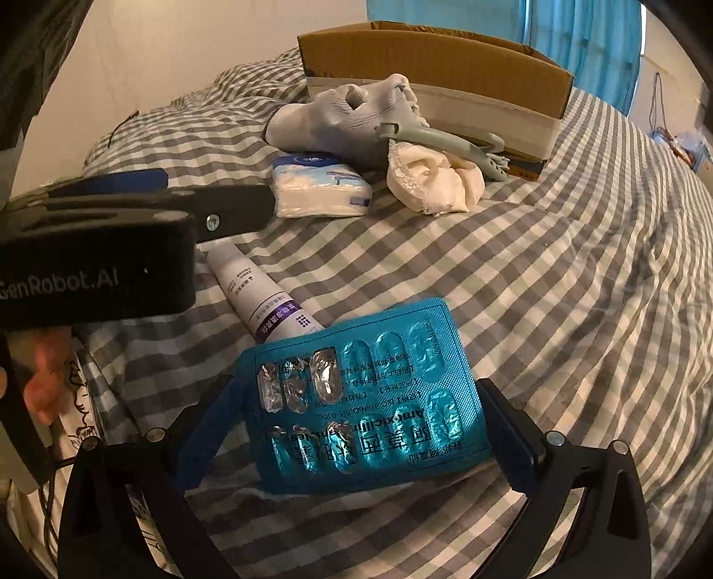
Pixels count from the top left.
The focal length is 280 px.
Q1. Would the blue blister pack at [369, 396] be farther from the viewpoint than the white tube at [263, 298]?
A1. nope

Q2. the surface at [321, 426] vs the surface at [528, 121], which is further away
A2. the surface at [528, 121]

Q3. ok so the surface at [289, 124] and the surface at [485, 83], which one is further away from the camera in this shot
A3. the surface at [289, 124]

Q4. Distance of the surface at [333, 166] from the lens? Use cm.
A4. around 15.0 centimeters

